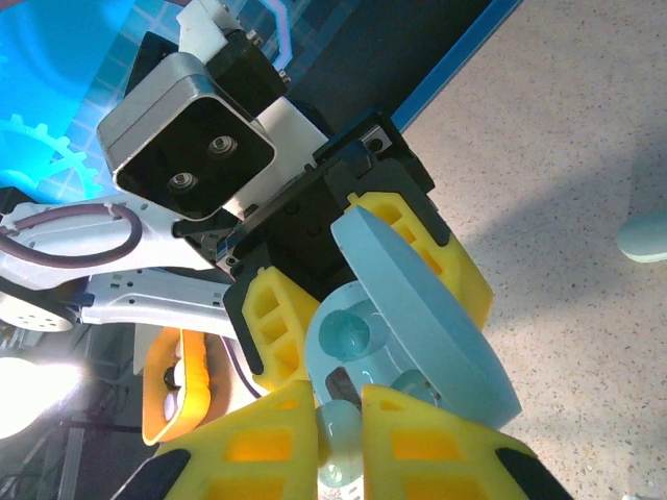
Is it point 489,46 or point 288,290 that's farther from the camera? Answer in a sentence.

Point 489,46 is further.

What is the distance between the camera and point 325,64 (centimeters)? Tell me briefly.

Close to 64.6cm.

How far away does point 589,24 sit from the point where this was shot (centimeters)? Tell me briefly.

Maybe 49.9cm.

